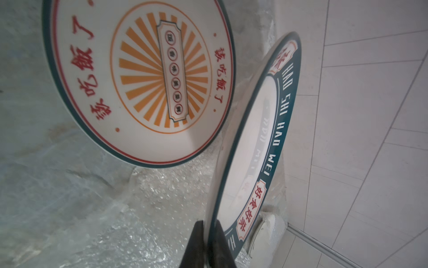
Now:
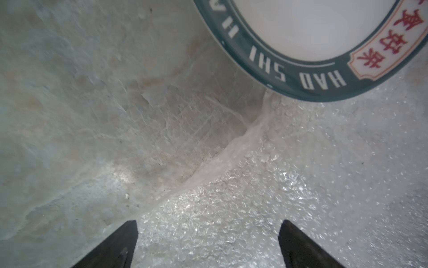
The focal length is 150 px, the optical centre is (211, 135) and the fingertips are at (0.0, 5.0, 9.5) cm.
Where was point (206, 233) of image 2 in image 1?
out of view
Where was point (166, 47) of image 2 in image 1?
[17, 128]
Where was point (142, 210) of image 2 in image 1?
out of view
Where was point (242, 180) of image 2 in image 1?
[99, 247]
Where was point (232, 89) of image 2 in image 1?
[99, 167]
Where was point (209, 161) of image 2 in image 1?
[60, 233]
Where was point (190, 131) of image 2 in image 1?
[36, 207]
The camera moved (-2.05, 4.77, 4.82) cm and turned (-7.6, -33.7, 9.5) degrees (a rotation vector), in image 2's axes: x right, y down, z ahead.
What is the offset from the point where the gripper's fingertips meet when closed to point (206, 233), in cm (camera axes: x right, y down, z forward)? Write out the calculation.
Match in image 1: out of view, so can't triangulate
Estimated depth ≈ 14.3 cm
Right of the camera ≈ -0.4 cm
Down from the camera ≈ 8.7 cm
From the fingertips = (right, down, depth) - fingertips = (-0.4, 8.7, 14.3) - (0.0, 5.0, 9.5) = (-0.4, 3.7, 4.8) cm
Would the fingertips close on that exact spot? no
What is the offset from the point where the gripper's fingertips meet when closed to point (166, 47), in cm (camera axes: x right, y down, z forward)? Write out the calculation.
Match in image 1: (17, 128)
Lens distortion: small
Corrected for the turn = (17, 128) rotated by (7.6, 33.7, -9.5) degrees = (160, 129)
Parallax in y = 129 - 47 = 82 px
Pixels from centre = 129 - 135 = -6 px
Depth = (focal length · move down - pixels from centre · move ahead) / parallax = (150 · 4.77 - (-6) · 4.82) / 82 = (715.5 - (-28.92)) / 82 = 744.42 / 82 = 9.1 cm
Right of the camera ≈ -2.7 cm
Down from the camera ≈ -5.0 cm
From the fingertips = (right, down, depth) - fingertips = (-2.7, -5.0, 9.1) - (0.0, 5.0, 9.5) = (-2.7, -10.0, -0.4) cm
Would the fingertips close on that exact spot? no
